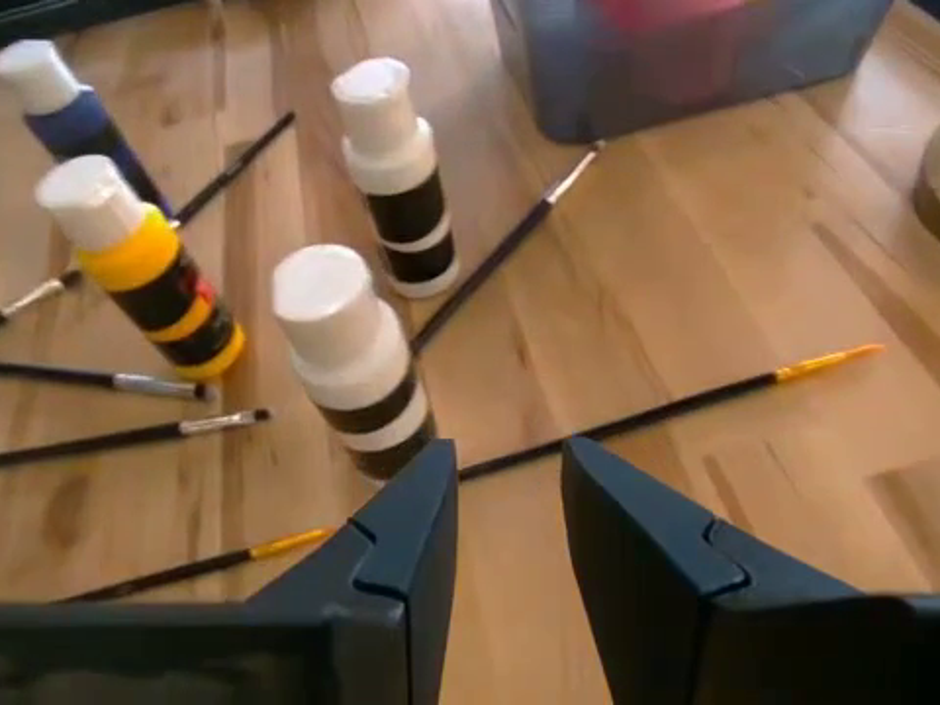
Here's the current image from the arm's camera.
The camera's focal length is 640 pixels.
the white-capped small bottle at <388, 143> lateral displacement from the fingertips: Left: 0.04 metres
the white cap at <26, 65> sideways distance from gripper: Left: 0.20 metres
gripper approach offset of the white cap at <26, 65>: 0.20 metres
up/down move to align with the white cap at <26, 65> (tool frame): Up: 0.08 metres
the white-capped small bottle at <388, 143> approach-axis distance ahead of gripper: 0.14 metres
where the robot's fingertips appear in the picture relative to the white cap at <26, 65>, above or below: Below
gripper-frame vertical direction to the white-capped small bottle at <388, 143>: Up
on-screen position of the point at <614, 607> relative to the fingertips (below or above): Below
